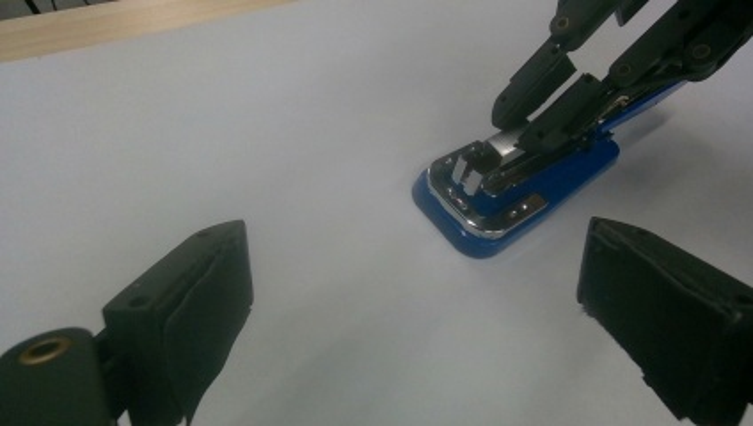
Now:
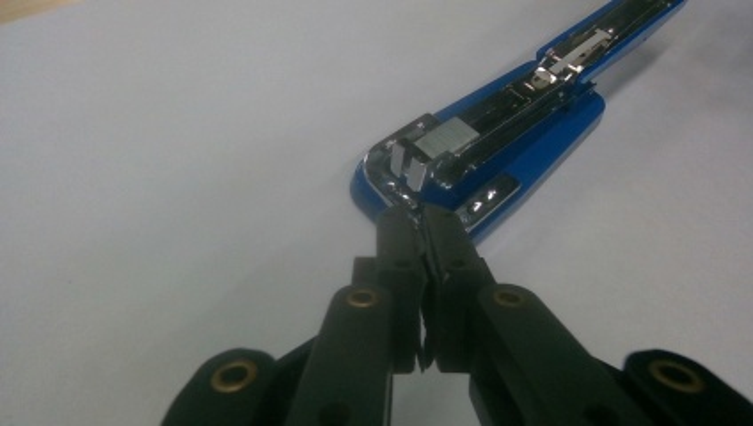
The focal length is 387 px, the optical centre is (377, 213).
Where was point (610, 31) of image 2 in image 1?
[626, 94]
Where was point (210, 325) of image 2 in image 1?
[303, 278]
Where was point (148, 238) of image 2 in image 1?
[255, 210]
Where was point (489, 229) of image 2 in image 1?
[519, 235]
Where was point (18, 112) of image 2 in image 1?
[155, 104]
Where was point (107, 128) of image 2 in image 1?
[222, 124]
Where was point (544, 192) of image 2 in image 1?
[565, 213]
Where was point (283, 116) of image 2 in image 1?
[359, 130]
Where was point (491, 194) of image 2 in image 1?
[524, 207]
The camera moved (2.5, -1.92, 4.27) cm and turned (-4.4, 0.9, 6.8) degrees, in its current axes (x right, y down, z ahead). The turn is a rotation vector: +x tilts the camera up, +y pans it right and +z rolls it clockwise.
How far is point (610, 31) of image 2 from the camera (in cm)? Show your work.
Match in image 1: (626, 94)
Lens distortion: small
With the camera's turn undone = (626, 94) rotated by (4.4, -0.9, -6.8) degrees = (607, 33)
Disparity in x = 607 - 610 = -3 px, too small to triangulate
Depth: about 18.8 cm
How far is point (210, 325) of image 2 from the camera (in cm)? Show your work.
Match in image 1: (303, 278)
Lens distortion: small
With the camera's turn undone = (303, 278) rotated by (4.4, -0.9, -6.8) degrees = (304, 257)
Disparity in x = 304 - 210 = 94 px
Pixels from centre = 304 - 377 = -73 px
Depth = (focal length * move right - pixels from centre * move ahead) / disparity = (387 * 2.5 - (-73) * 4.27) / 94 = (967.5 - (-311.71)) / 94 = 1279.21 / 94 = 13.6 cm
